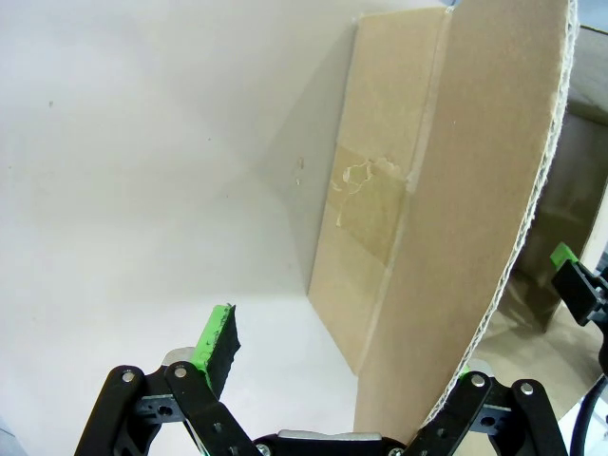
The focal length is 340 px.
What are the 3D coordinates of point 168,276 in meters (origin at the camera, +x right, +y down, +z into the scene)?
(-0.110, 0.035, 0.263)

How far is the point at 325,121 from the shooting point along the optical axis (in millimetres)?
255

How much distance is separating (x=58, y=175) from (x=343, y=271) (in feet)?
0.718

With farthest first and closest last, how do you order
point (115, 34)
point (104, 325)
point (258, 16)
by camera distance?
point (104, 325) > point (258, 16) > point (115, 34)

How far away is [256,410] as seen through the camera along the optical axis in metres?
0.379

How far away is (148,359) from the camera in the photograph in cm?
28.9

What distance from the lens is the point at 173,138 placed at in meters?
0.220

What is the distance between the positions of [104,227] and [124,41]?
0.134 meters

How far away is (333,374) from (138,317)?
243 mm

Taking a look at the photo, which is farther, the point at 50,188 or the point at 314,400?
the point at 314,400

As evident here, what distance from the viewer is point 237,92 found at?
0.732 feet

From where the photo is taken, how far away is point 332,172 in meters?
0.269

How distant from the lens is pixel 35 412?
0.263 metres

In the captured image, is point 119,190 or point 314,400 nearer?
point 119,190

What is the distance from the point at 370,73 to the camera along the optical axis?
0.670 ft

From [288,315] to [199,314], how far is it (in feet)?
0.281

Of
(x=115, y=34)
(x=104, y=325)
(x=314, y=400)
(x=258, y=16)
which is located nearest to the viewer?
(x=115, y=34)

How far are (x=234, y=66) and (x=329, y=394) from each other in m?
0.391

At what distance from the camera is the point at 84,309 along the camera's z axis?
244 millimetres

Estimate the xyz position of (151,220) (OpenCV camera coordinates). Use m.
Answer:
(-0.114, -0.009, 0.239)

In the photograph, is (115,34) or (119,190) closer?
(115,34)

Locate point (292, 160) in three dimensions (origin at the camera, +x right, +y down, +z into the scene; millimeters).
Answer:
(-10, -56, 260)

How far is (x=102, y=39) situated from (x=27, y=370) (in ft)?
1.008
